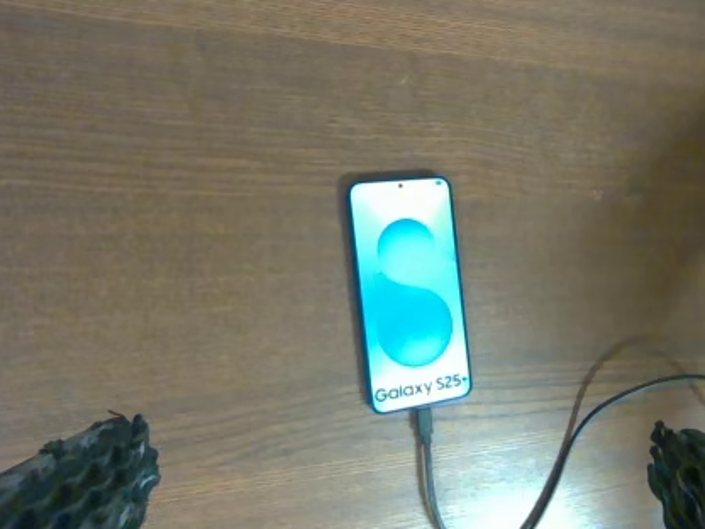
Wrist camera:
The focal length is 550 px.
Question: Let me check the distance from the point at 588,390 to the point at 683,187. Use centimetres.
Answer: about 20.1 centimeters

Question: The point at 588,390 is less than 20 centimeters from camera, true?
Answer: nope

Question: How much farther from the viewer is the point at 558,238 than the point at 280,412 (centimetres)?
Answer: about 5.6 centimeters

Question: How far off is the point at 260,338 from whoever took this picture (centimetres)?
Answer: about 36.4 centimeters

